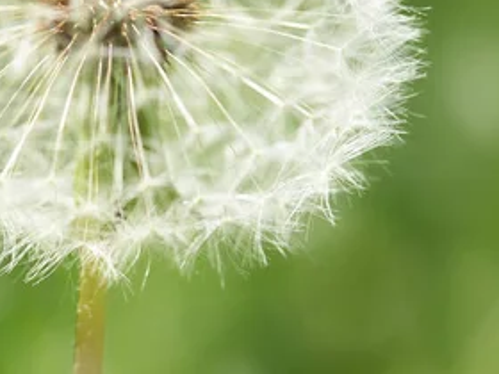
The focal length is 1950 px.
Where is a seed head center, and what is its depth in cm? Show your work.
Location: (122, 8)
Opposite edges: (50, 8), (198, 9)
Size in pixels = √((198 - 50)² + (9 - 8)²) = 148 px
Physical size ≈ 1.2 cm
Depth = focal length · physical size / size in pixels = 1950 · 1.2 / 148 = 15.8 cm
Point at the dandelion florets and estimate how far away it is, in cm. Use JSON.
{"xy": [122, 22], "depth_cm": 15.8}
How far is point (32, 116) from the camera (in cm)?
16.2
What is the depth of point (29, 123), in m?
0.16
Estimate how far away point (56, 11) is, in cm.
16.1
